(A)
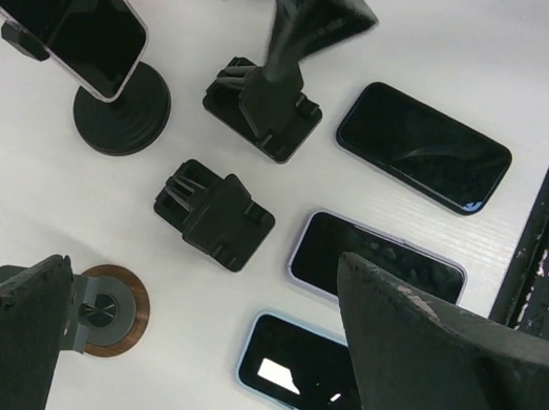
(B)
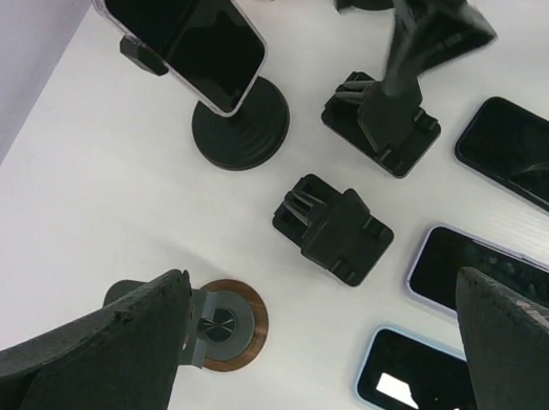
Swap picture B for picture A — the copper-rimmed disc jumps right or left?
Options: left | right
left
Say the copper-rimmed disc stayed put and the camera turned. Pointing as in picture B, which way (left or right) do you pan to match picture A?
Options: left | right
right
